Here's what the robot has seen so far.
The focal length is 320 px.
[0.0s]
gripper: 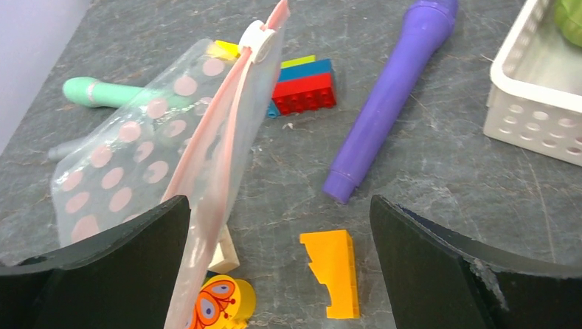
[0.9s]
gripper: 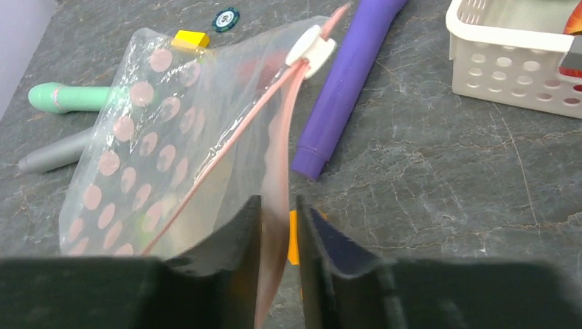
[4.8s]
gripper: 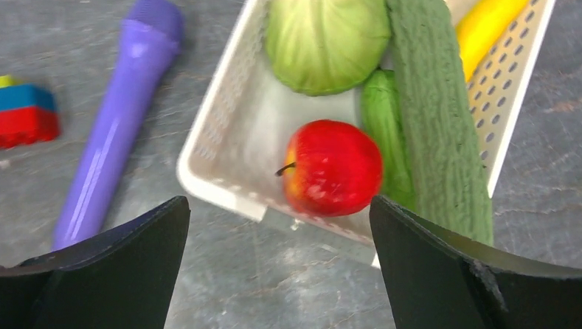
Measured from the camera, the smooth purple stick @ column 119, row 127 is 25 centimeters away.
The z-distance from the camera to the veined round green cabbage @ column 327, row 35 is 22 centimeters.
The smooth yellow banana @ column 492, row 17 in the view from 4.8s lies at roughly 26 centimeters from the camera.
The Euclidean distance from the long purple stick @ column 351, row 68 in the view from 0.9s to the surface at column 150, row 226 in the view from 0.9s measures 25 centimeters.
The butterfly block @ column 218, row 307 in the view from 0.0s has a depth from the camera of 26 centimeters.
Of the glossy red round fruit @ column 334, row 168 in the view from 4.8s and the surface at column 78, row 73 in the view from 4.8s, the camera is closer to the glossy red round fruit @ column 334, row 168 in the view from 4.8s.
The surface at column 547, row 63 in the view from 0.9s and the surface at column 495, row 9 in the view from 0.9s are 12 centimeters apart.
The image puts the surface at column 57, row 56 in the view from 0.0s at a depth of 67 centimeters.
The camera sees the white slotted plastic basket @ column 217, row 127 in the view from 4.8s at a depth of 25 centimeters.
